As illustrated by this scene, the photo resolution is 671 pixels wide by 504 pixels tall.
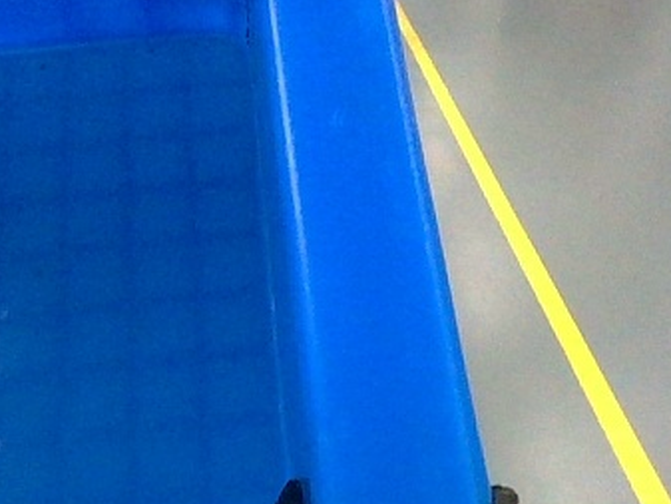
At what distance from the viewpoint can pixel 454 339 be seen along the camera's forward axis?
0.266ft

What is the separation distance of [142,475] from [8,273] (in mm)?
80

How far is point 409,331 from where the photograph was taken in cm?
8.1

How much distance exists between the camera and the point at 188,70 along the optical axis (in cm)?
28.4

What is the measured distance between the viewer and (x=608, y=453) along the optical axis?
1512mm

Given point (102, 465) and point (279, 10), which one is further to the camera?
point (102, 465)

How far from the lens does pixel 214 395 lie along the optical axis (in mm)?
238

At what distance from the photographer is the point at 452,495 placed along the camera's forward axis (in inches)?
2.94

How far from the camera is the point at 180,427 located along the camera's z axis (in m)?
0.232

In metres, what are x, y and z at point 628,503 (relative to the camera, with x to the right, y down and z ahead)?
(0.524, 0.451, 1.414)

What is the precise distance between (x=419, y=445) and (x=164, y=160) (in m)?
0.211

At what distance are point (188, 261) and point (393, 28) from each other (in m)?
0.171

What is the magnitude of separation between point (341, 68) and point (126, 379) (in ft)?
0.554

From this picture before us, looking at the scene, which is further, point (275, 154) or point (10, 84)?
point (10, 84)

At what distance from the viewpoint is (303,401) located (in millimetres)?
80

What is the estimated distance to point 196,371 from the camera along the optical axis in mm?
241

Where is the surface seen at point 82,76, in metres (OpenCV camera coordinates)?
(-0.088, -0.061, 0.282)

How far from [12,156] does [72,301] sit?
58mm

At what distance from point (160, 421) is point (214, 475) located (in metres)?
0.023

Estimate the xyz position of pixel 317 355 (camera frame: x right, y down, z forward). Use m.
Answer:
(-0.002, 0.010, 0.079)

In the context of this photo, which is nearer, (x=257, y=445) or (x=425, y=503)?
(x=425, y=503)
